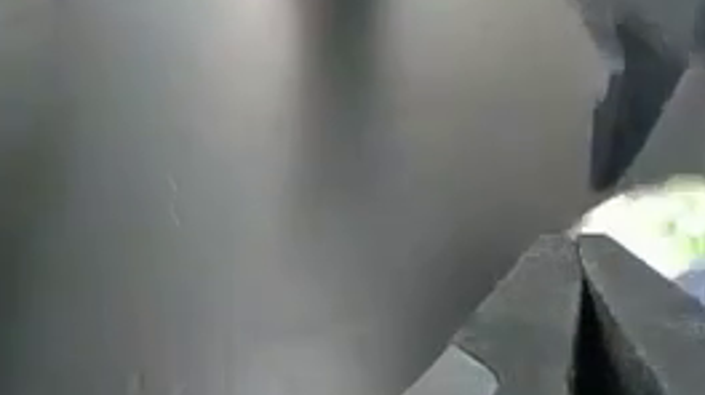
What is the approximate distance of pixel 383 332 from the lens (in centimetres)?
33.5

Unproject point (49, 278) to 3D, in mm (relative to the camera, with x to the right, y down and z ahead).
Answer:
(-105, 28, 331)

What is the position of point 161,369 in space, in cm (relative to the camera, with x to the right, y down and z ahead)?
(-6.3, 5.8, 31.5)

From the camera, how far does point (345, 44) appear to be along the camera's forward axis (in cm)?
42.9

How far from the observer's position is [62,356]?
1.029 feet

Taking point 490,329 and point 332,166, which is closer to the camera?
point 490,329

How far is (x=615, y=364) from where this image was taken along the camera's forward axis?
0.261 ft

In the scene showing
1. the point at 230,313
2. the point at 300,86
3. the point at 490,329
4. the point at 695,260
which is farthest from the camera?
the point at 300,86

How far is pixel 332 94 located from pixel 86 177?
4.40 inches

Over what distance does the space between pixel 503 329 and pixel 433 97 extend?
13.64 inches

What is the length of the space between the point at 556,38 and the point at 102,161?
240mm

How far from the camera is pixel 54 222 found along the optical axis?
0.346 meters

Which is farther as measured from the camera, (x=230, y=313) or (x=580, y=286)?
(x=230, y=313)

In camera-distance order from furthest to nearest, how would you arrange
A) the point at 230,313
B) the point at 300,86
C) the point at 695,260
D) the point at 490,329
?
the point at 300,86, the point at 230,313, the point at 695,260, the point at 490,329

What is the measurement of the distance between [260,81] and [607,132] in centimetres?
17.0

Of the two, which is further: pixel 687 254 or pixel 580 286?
pixel 687 254

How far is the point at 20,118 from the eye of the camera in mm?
373

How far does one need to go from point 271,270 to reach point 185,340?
4.1cm

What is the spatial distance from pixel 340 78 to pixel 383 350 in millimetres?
143

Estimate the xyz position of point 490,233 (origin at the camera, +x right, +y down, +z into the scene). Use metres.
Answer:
(0.060, 0.015, 0.370)

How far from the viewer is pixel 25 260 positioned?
33.4 centimetres

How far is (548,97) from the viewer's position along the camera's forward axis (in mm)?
428

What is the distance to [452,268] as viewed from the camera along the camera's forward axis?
14.03 inches
